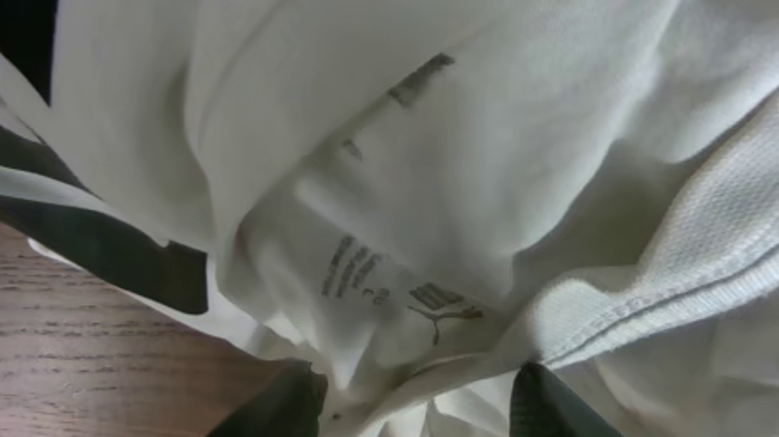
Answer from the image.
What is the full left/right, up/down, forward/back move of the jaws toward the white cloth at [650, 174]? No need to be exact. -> right by 33 mm, up by 41 mm and back by 1 mm
